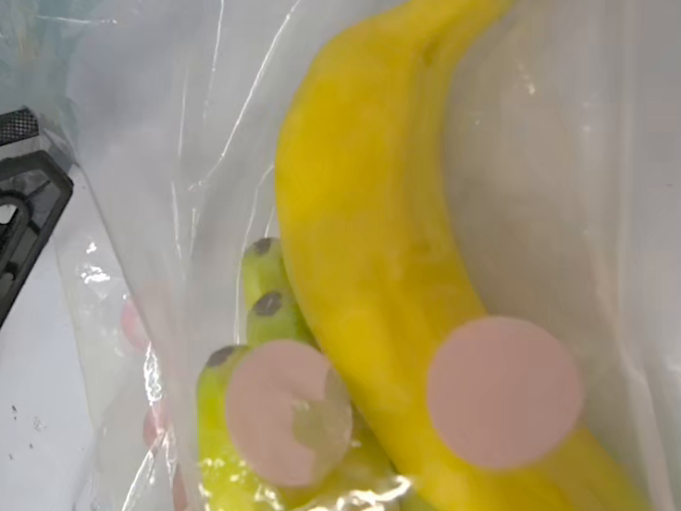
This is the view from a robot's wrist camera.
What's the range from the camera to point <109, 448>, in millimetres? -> around 323 mm
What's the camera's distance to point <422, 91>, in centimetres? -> around 15.3 cm
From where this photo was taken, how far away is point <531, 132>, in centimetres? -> around 17.8 cm
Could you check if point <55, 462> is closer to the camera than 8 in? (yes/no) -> no
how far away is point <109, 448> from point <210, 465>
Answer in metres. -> around 0.211 m
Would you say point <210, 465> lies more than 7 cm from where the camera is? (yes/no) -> yes
